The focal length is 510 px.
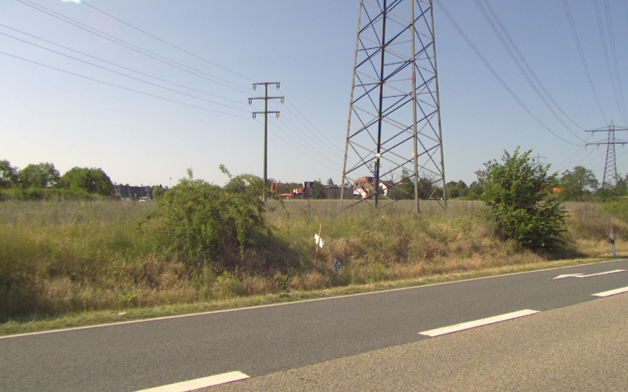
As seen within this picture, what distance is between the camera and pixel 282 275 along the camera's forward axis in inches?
519

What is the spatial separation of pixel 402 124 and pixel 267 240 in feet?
102

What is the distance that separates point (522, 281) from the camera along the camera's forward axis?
1316 centimetres

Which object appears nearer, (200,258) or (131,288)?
(131,288)

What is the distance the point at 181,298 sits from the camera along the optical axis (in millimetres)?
10700

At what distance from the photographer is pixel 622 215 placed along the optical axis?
36131 mm

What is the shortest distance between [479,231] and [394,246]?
6755 millimetres

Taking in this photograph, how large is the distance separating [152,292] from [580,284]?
10067 millimetres

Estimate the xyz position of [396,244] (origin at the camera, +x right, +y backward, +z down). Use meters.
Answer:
(2.78, -17.34, 1.57)

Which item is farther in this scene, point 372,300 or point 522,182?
point 522,182

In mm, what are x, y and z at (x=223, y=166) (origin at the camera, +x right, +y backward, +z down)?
(-2455, -13879, -776)

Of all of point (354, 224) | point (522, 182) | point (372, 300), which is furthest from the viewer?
point (522, 182)

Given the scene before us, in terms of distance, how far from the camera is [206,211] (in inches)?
502

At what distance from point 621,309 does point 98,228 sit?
11834 mm

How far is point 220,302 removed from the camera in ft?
32.8

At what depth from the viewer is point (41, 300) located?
900 centimetres

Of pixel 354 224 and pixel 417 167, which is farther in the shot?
pixel 417 167

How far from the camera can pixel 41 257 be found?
407 inches

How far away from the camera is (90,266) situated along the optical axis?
10759mm

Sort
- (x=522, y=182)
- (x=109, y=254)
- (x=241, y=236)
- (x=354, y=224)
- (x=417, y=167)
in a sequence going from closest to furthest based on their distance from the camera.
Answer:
(x=109, y=254), (x=241, y=236), (x=354, y=224), (x=522, y=182), (x=417, y=167)

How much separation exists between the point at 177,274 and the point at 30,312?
336 cm

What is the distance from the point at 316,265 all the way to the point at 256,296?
293cm

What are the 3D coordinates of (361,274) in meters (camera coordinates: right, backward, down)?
(1.33, -14.53, 2.14)
